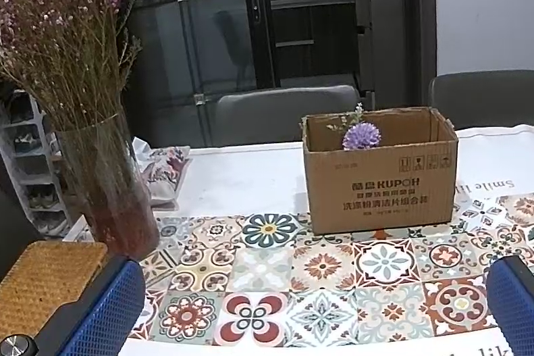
To slide the brown cardboard box at pixel 400,183 away from the centre of the photo, which side of it should I push, left or right? left
Swinging the camera to the right, is the purple pompom flower at pixel 362,134 lost from view later or earlier than the middle of the current shot? later
To make the centring error on the purple pompom flower at pixel 362,134 worse, should the camera be rotated right or left? left
